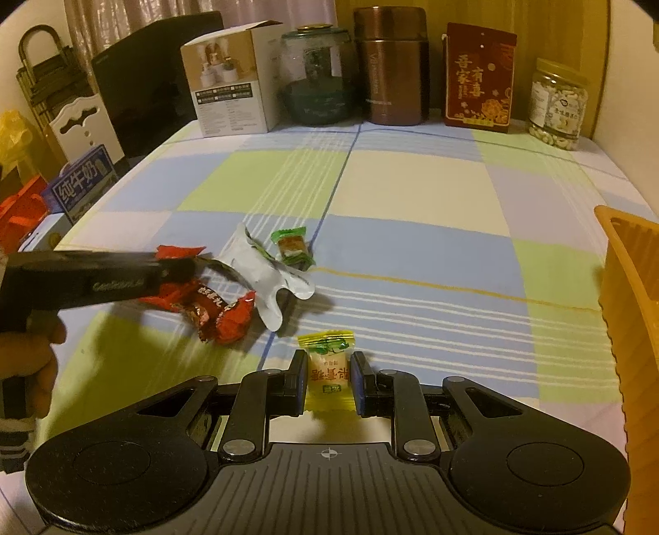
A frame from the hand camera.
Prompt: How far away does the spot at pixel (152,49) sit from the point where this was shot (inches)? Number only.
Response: 19.2

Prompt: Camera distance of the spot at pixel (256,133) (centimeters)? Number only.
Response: 45.2

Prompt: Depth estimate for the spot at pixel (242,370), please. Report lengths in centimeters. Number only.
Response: 18.5

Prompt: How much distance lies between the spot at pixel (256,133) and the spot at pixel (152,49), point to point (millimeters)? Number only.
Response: 452

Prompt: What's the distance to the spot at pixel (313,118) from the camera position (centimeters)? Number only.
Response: 43.2

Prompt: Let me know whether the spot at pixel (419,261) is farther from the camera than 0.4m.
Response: no

